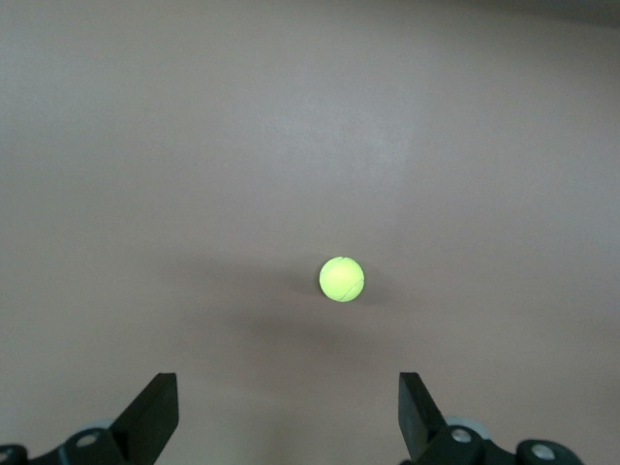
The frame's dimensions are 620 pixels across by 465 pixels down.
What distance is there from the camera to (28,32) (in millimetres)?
542

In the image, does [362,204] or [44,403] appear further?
[44,403]

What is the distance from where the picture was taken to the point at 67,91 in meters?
0.553

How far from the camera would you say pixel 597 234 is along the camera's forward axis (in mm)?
570

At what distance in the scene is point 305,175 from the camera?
0.565 m

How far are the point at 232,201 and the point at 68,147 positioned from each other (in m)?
0.261

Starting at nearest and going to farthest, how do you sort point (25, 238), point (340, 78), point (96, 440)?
1. point (96, 440)
2. point (340, 78)
3. point (25, 238)

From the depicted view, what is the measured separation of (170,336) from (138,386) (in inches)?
4.06

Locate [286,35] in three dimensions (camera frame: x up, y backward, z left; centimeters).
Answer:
(29.0, -53.8, 3.9)

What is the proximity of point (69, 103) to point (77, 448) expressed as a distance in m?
0.603

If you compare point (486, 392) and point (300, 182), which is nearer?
point (300, 182)

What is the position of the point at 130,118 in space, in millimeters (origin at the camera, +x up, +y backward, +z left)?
(176, -557, 273)

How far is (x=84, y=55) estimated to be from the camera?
54.6 cm

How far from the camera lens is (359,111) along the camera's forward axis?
0.551m

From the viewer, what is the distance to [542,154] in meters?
0.556

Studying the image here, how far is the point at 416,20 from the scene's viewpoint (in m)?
0.533

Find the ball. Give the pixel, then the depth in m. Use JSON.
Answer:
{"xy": [341, 279], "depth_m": 0.536}
